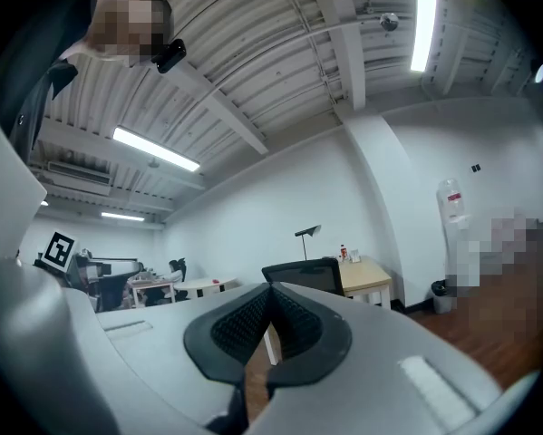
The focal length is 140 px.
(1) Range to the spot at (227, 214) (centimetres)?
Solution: 274.0
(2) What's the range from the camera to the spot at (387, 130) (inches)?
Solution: 50.2
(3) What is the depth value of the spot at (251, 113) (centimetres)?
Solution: 179.2
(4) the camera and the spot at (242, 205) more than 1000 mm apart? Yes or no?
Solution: yes
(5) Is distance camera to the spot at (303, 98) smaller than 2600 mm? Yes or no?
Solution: yes
